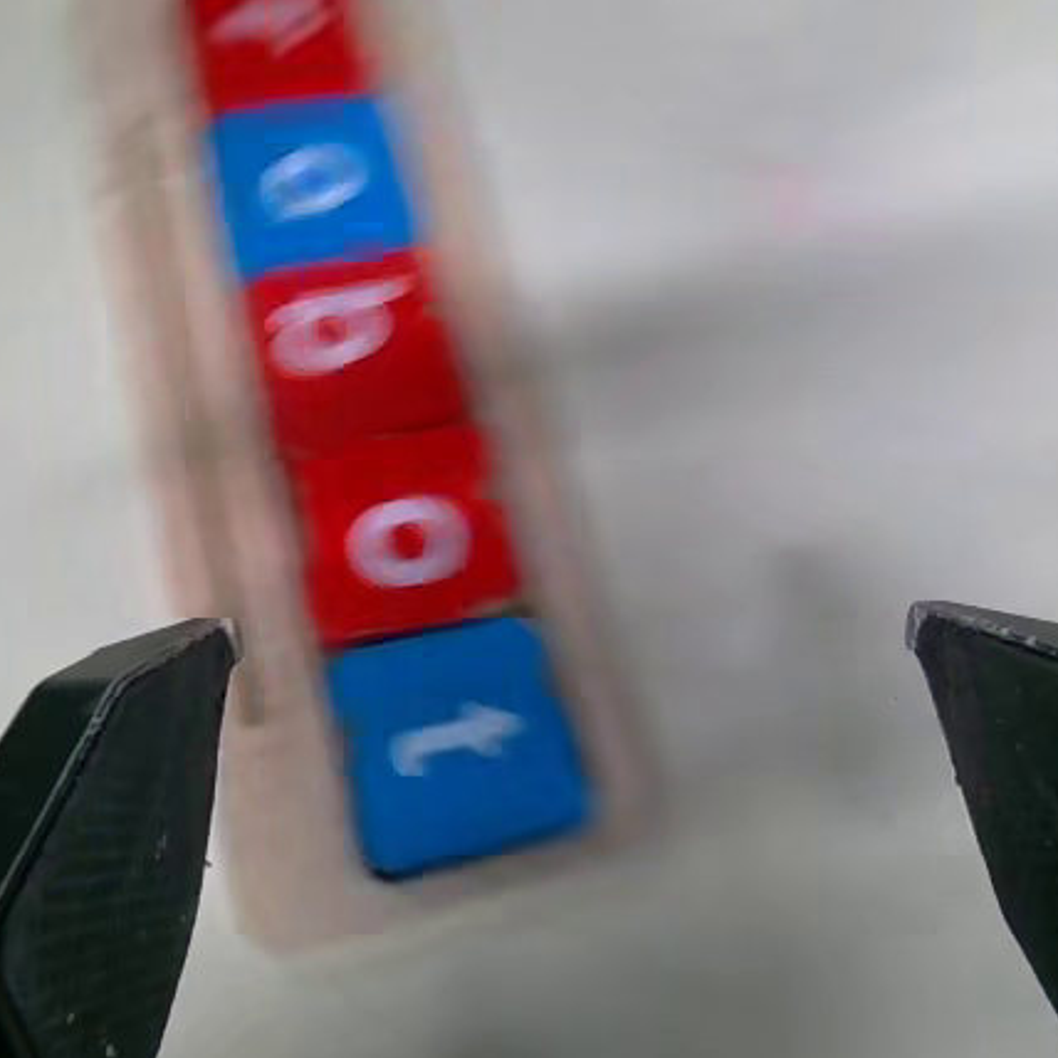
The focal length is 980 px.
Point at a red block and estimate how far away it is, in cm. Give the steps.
Position in the image: (406, 527)
Opposite edges: (308, 551), (502, 514)
Apparent size = sqrt((502 - 308)**2 + (551 - 514)**2) = 197 px
True size ~ 3.3 cm
Distance from the camera = focal length * true size / apparent size = 980 * 3.3 / 197 = 16.4 cm
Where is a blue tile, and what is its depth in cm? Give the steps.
Position in the image: (465, 770)
Opposite edges: (427, 635), (484, 853)
Apparent size = sqrt((484 - 427)**2 + (853 - 635)**2) = 225 px
True size ~ 3.4 cm
Distance from the camera = focal length * true size / apparent size = 980 * 3.4 / 225 = 14.8 cm
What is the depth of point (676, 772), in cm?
15.9
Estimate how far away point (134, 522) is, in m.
0.17
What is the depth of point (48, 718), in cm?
7.1
